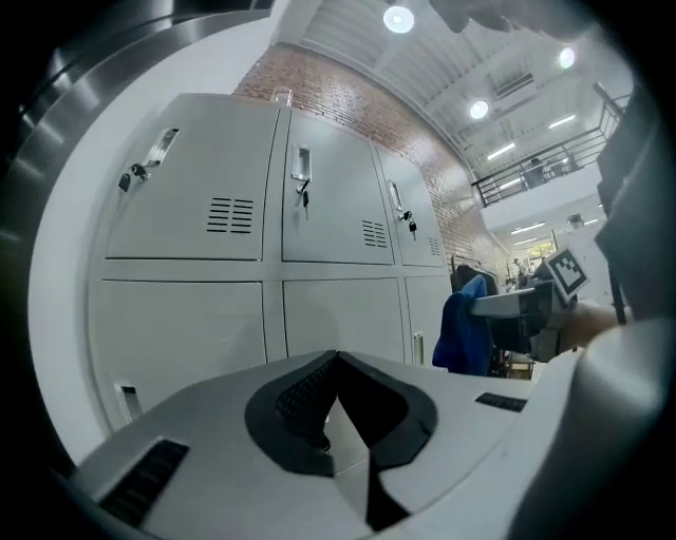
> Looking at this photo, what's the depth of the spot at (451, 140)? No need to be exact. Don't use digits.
three hundred fifty-two centimetres
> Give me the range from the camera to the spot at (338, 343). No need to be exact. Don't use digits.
twenty-six centimetres
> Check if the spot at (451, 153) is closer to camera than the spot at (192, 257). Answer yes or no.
no
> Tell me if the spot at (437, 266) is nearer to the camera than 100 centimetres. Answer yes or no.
yes
